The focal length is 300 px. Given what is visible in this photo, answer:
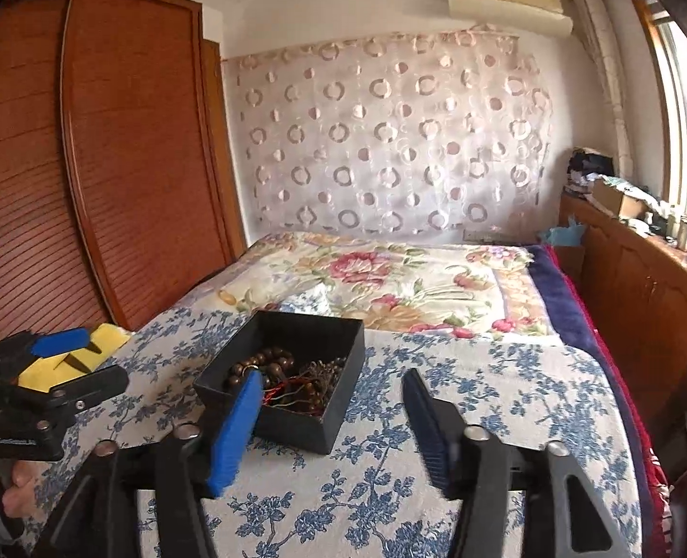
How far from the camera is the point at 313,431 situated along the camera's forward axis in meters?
0.202

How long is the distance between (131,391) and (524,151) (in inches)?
88.44

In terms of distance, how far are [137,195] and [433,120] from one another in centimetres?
176.9

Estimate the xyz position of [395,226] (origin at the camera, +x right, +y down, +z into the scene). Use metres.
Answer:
(0.383, -0.387, 2.136)

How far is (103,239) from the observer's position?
724mm

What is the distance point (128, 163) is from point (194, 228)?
1.474 ft

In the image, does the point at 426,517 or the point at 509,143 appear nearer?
the point at 426,517

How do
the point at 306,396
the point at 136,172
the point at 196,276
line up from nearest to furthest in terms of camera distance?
1. the point at 306,396
2. the point at 136,172
3. the point at 196,276

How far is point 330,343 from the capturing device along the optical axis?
31.6 cm

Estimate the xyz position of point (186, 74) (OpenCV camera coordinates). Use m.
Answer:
(-0.683, -0.944, 0.953)

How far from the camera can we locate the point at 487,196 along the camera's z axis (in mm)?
1836

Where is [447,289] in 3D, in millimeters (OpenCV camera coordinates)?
(374, 32, 1021)

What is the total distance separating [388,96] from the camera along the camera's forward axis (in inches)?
67.75

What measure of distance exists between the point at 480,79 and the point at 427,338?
1.988m

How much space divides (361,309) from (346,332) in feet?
2.030

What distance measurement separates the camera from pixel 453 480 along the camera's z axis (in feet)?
0.190

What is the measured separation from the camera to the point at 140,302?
0.898 metres

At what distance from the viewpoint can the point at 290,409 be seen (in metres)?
0.251

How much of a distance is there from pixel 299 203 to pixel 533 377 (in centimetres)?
215.9

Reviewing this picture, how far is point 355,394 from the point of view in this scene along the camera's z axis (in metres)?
0.280

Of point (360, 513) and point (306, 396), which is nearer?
point (360, 513)

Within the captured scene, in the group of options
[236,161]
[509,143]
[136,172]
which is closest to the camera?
[136,172]

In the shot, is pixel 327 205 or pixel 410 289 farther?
pixel 327 205
